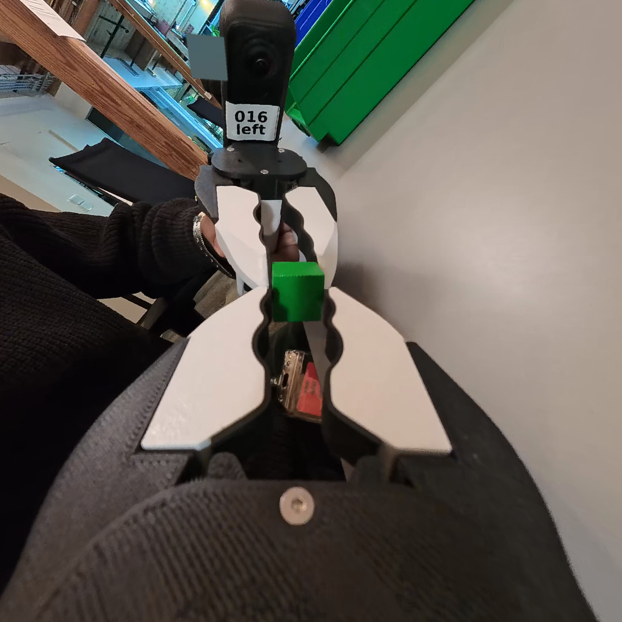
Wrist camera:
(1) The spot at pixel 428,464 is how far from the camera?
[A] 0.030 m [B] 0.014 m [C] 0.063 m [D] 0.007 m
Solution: [C]
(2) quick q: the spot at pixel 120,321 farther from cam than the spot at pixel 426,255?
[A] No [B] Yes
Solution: [B]
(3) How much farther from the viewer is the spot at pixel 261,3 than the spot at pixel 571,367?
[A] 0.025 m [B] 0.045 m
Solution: [B]
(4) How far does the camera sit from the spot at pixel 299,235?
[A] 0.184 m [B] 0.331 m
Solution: [A]
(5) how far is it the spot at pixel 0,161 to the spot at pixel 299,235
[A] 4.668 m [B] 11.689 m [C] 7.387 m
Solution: [A]
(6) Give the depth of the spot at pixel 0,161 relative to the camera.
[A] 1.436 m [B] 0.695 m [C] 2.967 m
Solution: [C]
